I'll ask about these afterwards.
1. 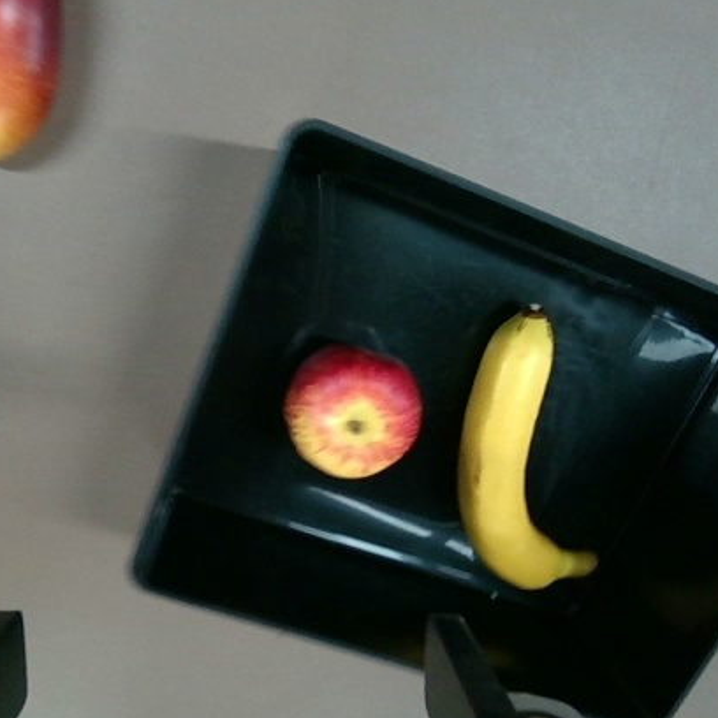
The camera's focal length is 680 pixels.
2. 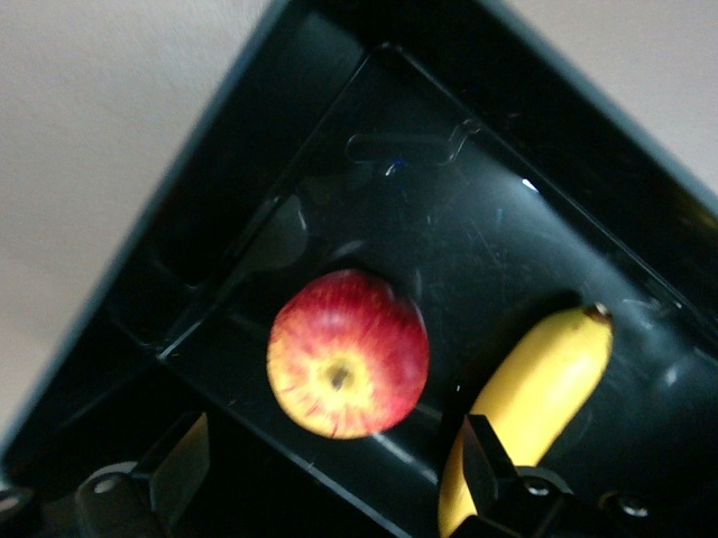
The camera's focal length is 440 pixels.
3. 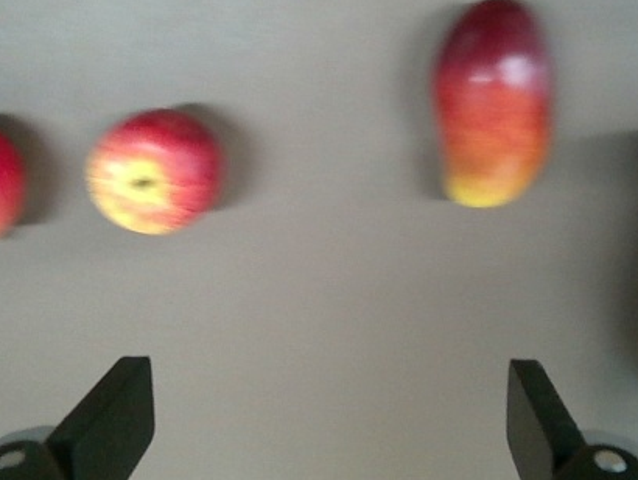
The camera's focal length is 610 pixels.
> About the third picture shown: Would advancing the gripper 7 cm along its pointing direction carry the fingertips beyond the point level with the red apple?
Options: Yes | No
No
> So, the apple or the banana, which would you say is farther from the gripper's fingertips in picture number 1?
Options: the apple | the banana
the banana
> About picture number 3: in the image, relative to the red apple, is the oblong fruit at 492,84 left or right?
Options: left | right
right
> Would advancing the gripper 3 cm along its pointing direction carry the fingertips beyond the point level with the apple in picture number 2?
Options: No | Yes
Yes
